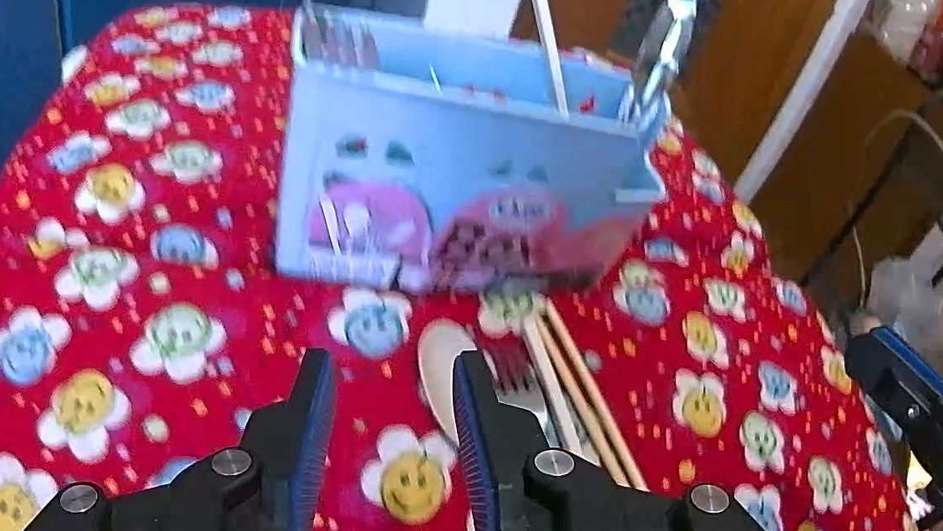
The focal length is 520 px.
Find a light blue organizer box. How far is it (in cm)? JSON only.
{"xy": [453, 169], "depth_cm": 20.4}
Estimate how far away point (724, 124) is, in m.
1.326
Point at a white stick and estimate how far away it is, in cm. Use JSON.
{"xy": [542, 10], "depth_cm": 23.0}
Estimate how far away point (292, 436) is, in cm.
8.7
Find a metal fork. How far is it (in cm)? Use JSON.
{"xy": [515, 378], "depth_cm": 21.8}
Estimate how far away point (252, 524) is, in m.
0.067
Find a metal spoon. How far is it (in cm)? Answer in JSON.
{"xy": [666, 52], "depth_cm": 23.6}
